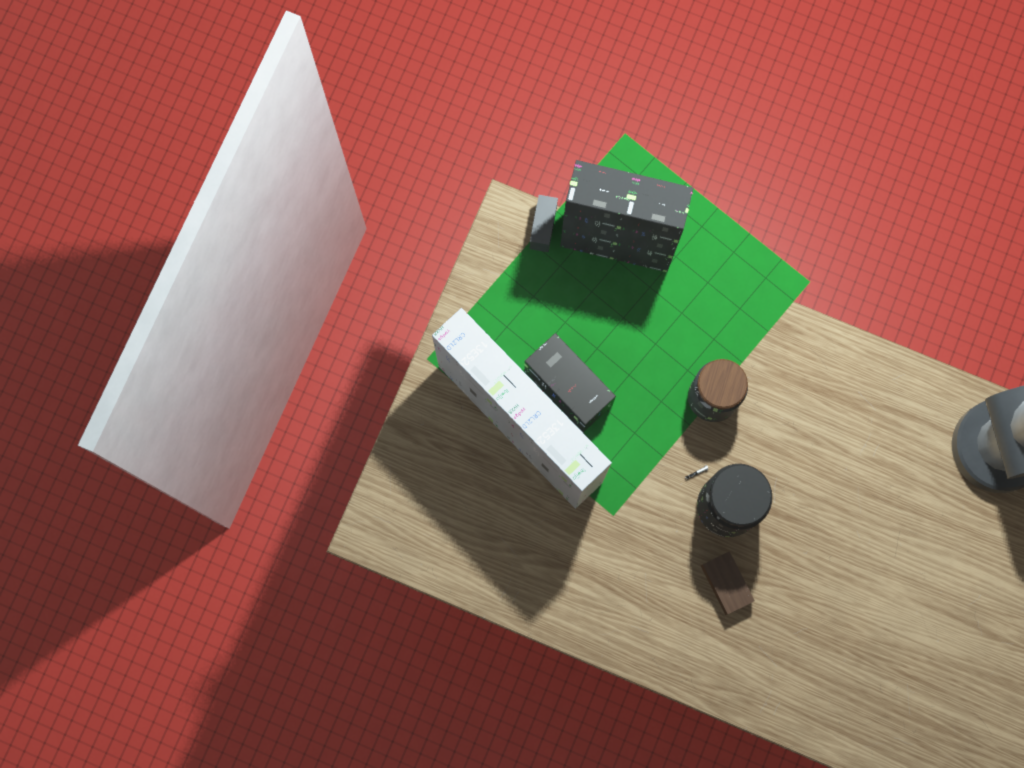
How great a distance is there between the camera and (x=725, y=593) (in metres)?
2.22

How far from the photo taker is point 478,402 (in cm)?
224.2

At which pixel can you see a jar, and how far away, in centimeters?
[718, 390], 218.7 centimeters

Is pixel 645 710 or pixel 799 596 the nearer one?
pixel 799 596

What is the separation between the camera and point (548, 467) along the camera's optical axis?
215.6cm

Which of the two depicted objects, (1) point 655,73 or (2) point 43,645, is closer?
(2) point 43,645

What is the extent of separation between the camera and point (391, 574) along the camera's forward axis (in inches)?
88.53

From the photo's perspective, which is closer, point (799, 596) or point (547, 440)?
point (547, 440)

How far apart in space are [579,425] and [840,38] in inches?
48.46

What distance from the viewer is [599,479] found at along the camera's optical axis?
84.70 inches

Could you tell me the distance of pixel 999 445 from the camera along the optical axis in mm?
2120

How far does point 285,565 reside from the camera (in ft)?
9.52

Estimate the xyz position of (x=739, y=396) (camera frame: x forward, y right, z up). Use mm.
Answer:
(2185, 311, -17)

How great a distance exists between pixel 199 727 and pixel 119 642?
211mm

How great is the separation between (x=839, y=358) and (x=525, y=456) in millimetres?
476

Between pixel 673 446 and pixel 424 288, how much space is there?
0.86 meters

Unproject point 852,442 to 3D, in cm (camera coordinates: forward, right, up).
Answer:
(228.4, 48.6, -8.4)

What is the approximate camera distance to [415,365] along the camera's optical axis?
7.560 feet
